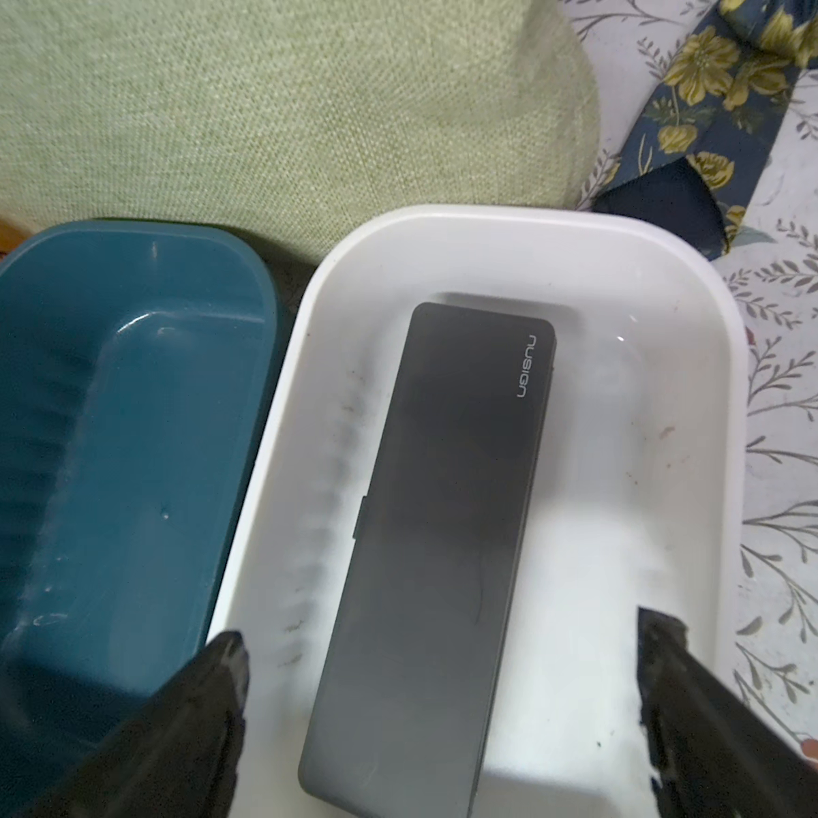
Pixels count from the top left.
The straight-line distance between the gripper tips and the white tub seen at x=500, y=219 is 15 centimetres.
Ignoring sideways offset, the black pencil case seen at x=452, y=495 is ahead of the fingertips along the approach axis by 10 centimetres.
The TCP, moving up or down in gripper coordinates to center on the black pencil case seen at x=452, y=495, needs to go 3 centimetres down.
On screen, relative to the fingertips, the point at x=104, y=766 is lower.
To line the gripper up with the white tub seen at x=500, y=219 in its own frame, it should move 2 centimetres right and 7 centimetres up.
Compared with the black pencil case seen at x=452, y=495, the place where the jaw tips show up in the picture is lower.
